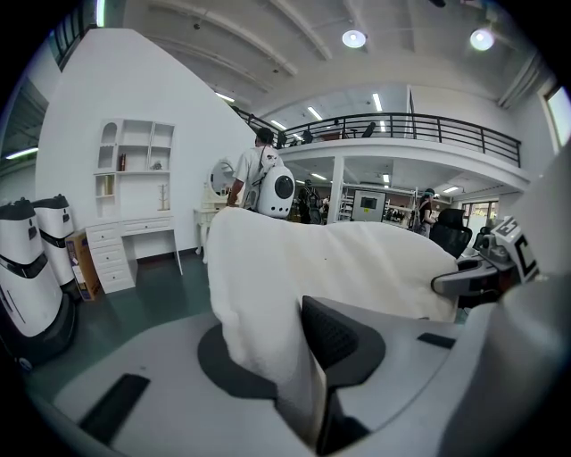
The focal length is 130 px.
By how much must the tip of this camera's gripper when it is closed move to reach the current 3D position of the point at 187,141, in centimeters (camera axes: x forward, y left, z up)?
(135.1, 141.8, 133.9)

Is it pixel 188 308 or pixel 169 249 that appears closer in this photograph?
pixel 188 308

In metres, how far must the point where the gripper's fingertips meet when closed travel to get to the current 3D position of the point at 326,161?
4.555

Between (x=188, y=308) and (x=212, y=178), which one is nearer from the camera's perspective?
(x=188, y=308)

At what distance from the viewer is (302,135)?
14.051 feet

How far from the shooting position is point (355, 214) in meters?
1.686

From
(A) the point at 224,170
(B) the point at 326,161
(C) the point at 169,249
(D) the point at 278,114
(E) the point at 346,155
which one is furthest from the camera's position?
(D) the point at 278,114

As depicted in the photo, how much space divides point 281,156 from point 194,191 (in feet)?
11.437

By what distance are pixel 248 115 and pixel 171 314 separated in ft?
16.210

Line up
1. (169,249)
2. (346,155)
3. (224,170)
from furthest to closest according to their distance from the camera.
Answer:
1. (346,155)
2. (224,170)
3. (169,249)

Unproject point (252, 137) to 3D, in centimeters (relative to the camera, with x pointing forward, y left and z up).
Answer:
(222.0, 65.7, 177.5)

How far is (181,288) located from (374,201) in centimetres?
247.0

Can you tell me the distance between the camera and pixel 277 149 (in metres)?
4.311

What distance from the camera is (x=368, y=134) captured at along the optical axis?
294.4 centimetres

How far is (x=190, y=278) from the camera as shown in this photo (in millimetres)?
1361

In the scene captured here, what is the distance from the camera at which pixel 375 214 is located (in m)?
1.537

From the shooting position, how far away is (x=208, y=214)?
65.39 inches

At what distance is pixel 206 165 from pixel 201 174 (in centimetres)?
16.5

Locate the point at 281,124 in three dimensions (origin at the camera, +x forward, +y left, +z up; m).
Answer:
(5.934, 0.276, 5.553)

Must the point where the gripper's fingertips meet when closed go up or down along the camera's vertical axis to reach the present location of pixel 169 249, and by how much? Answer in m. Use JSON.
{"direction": "down", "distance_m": 0.216}

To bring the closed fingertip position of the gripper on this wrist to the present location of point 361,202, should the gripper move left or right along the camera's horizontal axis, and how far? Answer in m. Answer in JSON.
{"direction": "right", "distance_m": 0.968}

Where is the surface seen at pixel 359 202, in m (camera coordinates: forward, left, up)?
(1.624, -0.957, 0.385)

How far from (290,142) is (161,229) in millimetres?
5199

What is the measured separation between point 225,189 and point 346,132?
3.711m

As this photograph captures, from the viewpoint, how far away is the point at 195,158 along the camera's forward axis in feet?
5.354

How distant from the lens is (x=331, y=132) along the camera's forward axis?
11.877ft

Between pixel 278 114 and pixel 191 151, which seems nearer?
pixel 191 151
